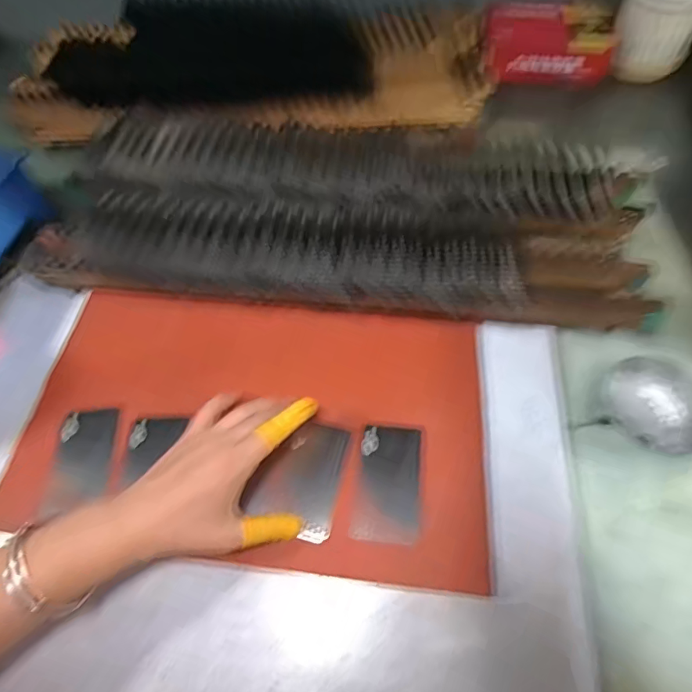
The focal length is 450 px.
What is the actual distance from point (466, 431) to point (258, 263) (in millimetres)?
220

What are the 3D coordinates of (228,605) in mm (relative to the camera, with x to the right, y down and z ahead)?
(-84, 185, 321)

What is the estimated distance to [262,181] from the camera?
0.419 metres

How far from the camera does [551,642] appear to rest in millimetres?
299

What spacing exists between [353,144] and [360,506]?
1.072 ft

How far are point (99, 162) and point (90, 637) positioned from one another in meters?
0.432

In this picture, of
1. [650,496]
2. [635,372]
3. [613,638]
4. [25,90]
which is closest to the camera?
[613,638]

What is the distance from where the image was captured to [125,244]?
1.282ft

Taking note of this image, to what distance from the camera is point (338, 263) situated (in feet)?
1.205

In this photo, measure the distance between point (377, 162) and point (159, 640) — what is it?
1.383ft

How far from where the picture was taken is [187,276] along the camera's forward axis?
0.386 metres

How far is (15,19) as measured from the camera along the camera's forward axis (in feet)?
3.082

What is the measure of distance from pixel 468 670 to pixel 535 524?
108 mm

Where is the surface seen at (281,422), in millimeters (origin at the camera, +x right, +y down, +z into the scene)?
(-47, 56, 330)

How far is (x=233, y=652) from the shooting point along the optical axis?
12.13 inches

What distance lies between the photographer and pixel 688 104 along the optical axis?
62.8 centimetres

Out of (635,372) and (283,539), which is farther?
(635,372)

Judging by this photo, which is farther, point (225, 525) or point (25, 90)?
point (25, 90)

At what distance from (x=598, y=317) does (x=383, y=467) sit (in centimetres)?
22.3

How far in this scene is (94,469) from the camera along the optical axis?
1.304 ft

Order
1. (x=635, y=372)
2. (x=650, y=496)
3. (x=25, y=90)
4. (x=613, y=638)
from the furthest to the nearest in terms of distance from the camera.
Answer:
1. (x=25, y=90)
2. (x=635, y=372)
3. (x=650, y=496)
4. (x=613, y=638)

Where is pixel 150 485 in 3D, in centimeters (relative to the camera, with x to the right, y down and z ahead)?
(-13.3, 9.5, 30.6)

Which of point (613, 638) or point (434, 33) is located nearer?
point (613, 638)
